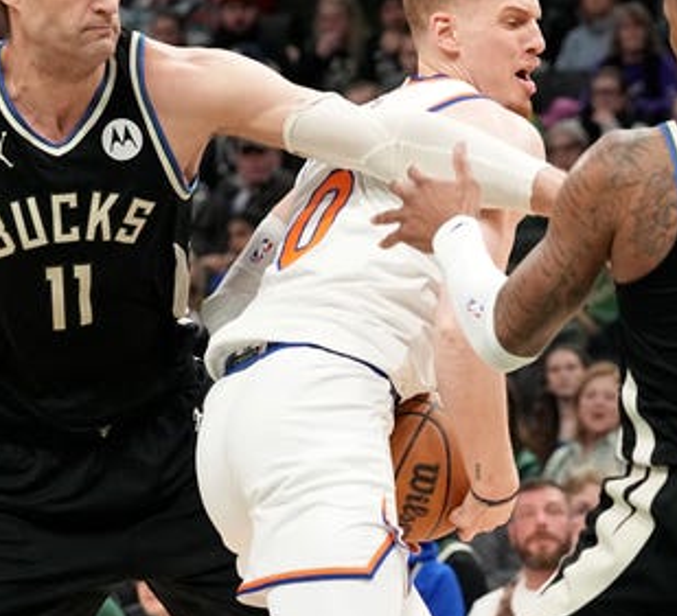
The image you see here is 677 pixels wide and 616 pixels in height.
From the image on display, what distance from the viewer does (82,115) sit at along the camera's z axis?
5572 millimetres

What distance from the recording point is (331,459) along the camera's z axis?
5.21 m

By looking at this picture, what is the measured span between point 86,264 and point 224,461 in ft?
1.86

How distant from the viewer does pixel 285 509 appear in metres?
5.16

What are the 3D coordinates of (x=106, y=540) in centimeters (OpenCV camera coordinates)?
(-51, 51, 560)

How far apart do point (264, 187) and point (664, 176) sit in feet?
33.9

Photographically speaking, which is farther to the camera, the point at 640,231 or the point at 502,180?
the point at 502,180

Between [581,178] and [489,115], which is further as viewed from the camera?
[489,115]

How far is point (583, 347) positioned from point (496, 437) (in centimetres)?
684

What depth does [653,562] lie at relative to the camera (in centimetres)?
439

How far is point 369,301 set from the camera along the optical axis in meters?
5.46

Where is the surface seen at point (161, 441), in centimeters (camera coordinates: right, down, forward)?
(-40, 30, 571)

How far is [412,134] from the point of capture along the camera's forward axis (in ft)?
17.8

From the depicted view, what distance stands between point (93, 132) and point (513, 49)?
1.04 m

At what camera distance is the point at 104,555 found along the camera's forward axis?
18.3ft

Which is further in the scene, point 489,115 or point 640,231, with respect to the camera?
point 489,115

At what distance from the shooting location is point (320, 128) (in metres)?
5.44

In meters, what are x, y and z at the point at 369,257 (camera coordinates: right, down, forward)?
(0.07, -0.11, 5.50)

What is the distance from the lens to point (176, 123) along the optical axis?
5.59 m

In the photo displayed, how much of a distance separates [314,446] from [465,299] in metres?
0.70

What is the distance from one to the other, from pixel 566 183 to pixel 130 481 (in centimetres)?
158
